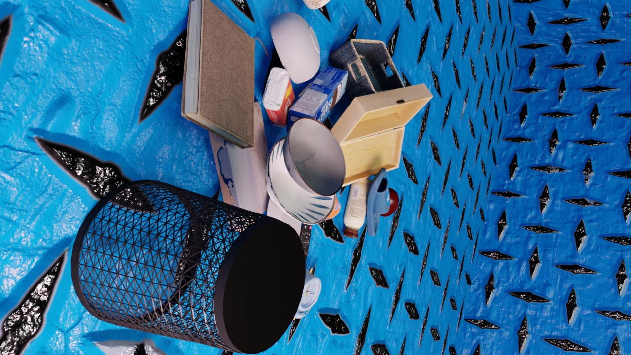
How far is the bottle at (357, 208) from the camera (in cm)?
120.8
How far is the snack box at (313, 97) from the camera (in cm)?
96.6
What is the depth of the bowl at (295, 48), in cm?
87.3
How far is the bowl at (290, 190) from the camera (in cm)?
88.0
